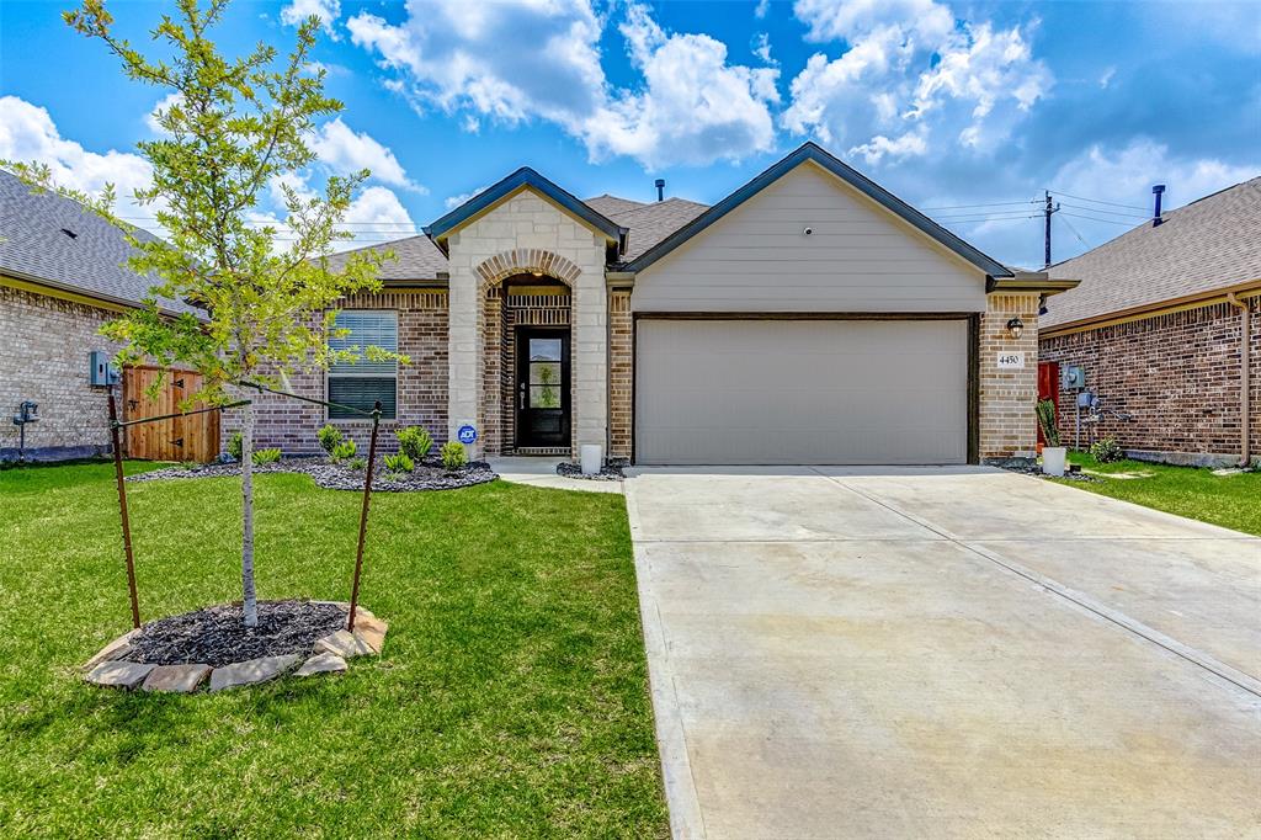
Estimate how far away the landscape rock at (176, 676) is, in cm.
283.8
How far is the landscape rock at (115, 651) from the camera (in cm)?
307.8
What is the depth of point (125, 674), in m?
2.867
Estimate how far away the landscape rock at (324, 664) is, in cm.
299.4
